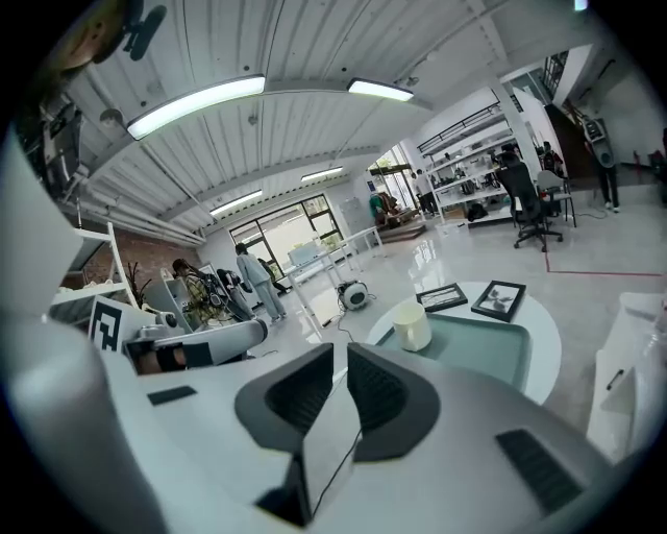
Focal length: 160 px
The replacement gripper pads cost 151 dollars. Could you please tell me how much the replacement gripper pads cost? The replacement gripper pads cost 151 dollars.
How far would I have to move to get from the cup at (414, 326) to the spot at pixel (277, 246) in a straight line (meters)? 5.09
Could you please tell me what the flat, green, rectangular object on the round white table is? It is a tray.
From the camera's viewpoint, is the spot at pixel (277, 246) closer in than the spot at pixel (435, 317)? no
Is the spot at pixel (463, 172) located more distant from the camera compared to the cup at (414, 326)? yes
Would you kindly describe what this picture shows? It is a fisheye view of a bright workshop-like room with a gripper in the foreground, a round white table holding a few items, shelves, office chairs and several people in the background.
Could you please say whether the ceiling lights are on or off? The ceiling lights are on.
